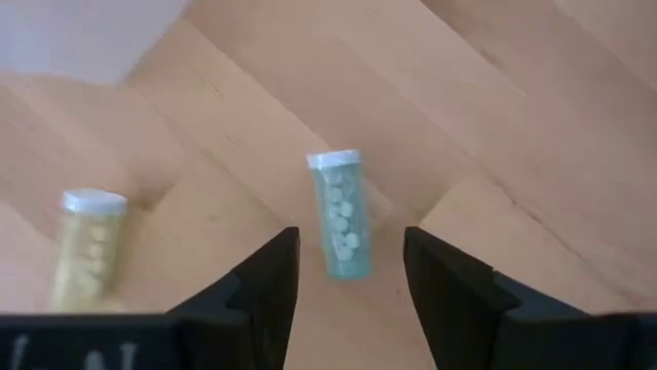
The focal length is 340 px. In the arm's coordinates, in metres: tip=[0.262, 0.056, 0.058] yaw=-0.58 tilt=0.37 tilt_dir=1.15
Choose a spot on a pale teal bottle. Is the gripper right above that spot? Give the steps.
Pale teal bottle: at (339, 210)
Going straight down, the gripper lands at: (355, 223)
Offset right in the picture ≈ -0.009 m
Offset up in the picture ≈ 0.006 m
Picture right, in the arm's axes = (cos(yaw), sin(yaw)) = (cos(-0.58), sin(-0.58)) = (0.836, -0.548)
Picture up, in the arm's axes = (-sin(yaw), cos(yaw)) = (0.548, 0.836)
Move = offset right × picture right + offset up × picture up = -0.009 × (0.836, -0.548) + 0.006 × (0.548, 0.836) = (-0.004, 0.010) m
New position = tip + move = (0.262, 0.056) + (-0.004, 0.010) = (0.258, 0.066) m
Length of the move = √((-0.004)² + 0.010²) = 0.011 m
Lined up (within 0.02 m)? 0.011 < 0.02, so yes
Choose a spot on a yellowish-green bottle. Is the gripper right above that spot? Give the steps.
Yellowish-green bottle: at (91, 247)
Going straight down, the gripper lands at: (355, 223)
Offset right in the picture ≈ -0.145 m
Offset up in the picture ≈ -0.015 m
Picture right, in the arm's axes = (cos(yaw), sin(yaw)) = (cos(-0.58), sin(-0.58)) = (0.836, -0.548)
Picture up, in the arm's axes = (-sin(yaw), cos(yaw)) = (0.548, 0.836)
Move = offset right × picture right + offset up × picture up = -0.145 × (0.836, -0.548) + (-0.015) × (0.548, 0.836) = (-0.129, 0.067) m
New position = tip + move = (0.262, 0.056) + (-0.129, 0.067) = (0.133, 0.123) m
Length of the move = √((-0.129)² + 0.067²) = 0.145 m
Lined up (within 0.02 m)? 0.145 ≥ 0.02, so no
